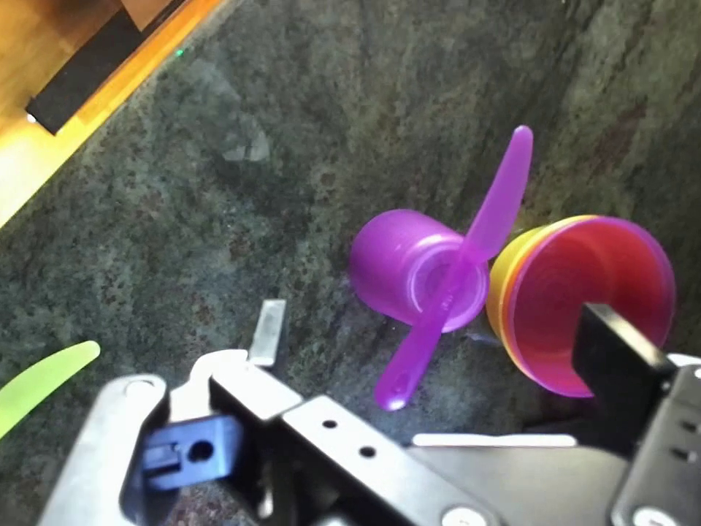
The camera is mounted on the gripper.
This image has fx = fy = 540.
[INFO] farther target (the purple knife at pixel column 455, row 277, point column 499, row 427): Point column 499, row 427
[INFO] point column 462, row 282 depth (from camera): 303 millimetres
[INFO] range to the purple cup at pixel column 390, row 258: 318 millimetres
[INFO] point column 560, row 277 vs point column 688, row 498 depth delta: 324 millimetres
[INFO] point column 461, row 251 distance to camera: 298 millimetres
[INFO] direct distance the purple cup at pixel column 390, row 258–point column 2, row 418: 270 millimetres
